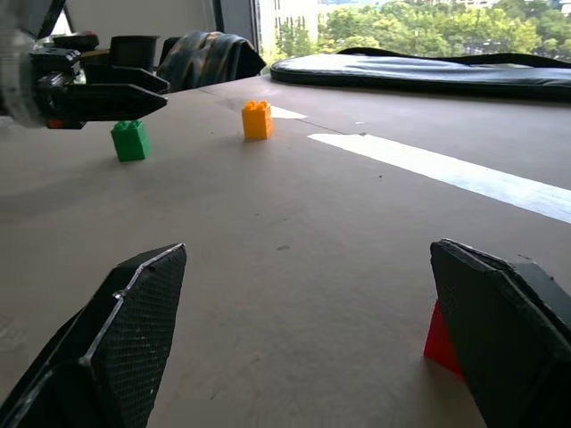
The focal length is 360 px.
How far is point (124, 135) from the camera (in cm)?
39.6
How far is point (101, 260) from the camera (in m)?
0.244
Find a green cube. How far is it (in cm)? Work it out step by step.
Pixel: (130, 141)
Opposite edges: (114, 144), (147, 137)
Apparent span = sqrt((147 - 114)^2 + (144 - 137)^2) = 34 px
Real span: about 3.8 cm
Depth = focal length * real span / apparent span = 360 * 3.8 / 34 = 40.2 cm
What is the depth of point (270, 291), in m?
0.212
